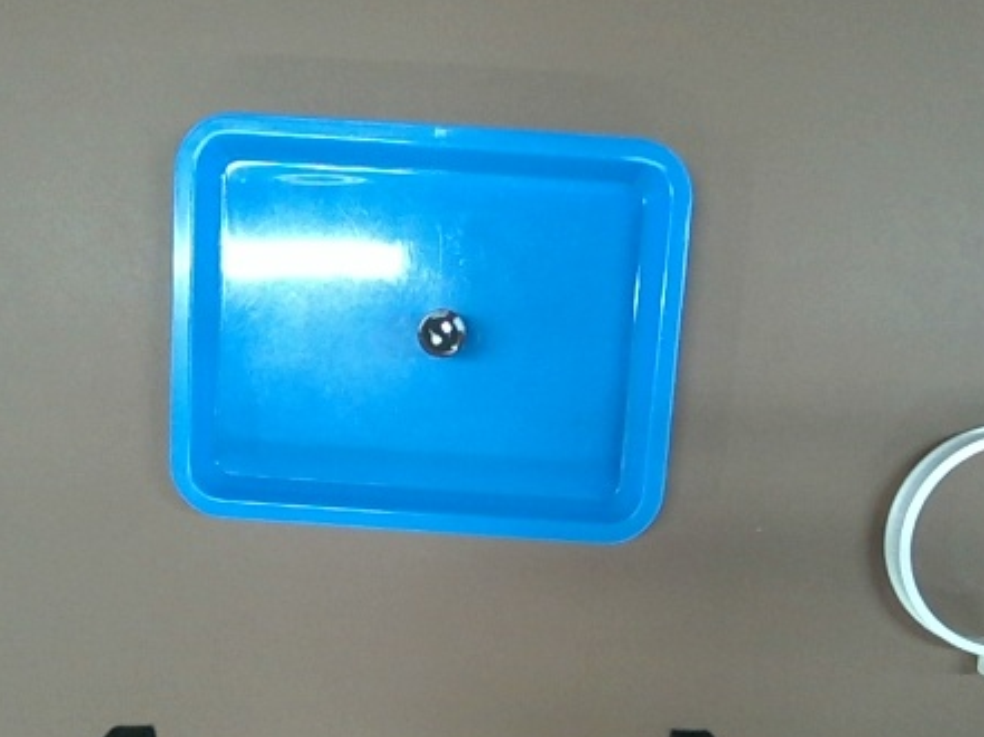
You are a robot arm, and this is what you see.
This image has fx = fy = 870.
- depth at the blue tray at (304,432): 0.604 metres.
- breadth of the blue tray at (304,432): 0.335 metres.
